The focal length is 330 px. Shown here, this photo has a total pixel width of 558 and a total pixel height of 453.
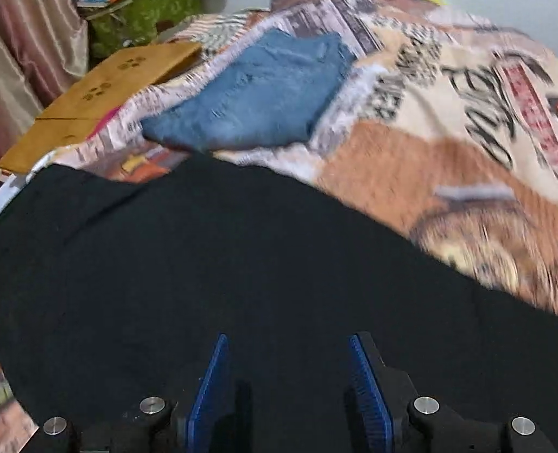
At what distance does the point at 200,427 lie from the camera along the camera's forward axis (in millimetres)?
71

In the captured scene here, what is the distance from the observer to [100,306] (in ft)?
0.648

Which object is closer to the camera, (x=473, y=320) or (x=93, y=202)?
(x=473, y=320)

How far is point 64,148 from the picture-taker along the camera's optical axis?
0.388 metres

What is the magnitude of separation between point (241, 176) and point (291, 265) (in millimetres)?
95

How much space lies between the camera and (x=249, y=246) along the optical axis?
0.216 metres

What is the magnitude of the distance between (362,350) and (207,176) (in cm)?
21.2

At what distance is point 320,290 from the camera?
19.1 cm

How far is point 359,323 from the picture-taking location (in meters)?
0.176

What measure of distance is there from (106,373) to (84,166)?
32.0 cm

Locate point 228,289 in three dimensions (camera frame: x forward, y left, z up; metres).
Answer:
(0.195, 0.030, -0.037)

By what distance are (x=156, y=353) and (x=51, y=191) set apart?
0.903 ft

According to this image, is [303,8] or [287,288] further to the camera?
[303,8]

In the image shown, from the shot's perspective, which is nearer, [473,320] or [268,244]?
[473,320]

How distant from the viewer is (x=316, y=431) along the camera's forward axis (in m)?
0.138

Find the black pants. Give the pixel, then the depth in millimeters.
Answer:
[241,270], 204 millimeters

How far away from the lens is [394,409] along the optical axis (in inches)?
2.79

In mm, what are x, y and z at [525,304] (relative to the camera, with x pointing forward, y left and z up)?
(177, -166, -48)

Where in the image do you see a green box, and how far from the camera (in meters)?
(144, 10), 1.189 meters
